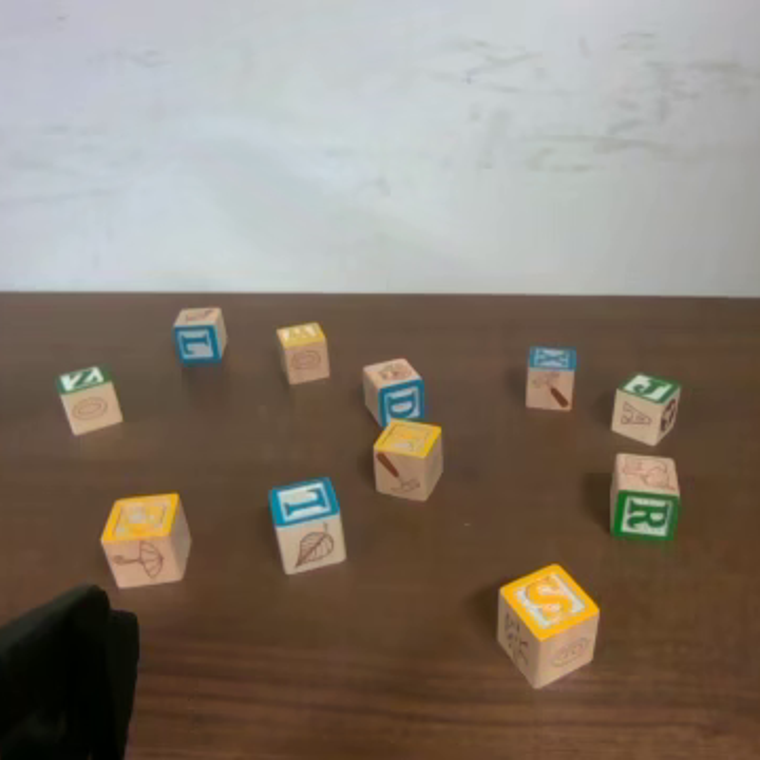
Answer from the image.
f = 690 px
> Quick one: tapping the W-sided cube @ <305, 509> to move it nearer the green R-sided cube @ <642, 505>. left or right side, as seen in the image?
left
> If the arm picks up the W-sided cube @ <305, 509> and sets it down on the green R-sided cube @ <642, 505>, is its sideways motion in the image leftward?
no
